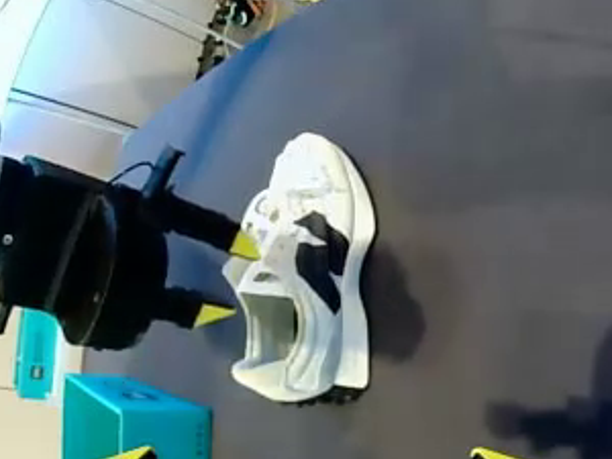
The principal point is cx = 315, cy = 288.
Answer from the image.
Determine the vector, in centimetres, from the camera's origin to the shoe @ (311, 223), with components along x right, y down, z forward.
[-0.3, -6.7, 40.8]
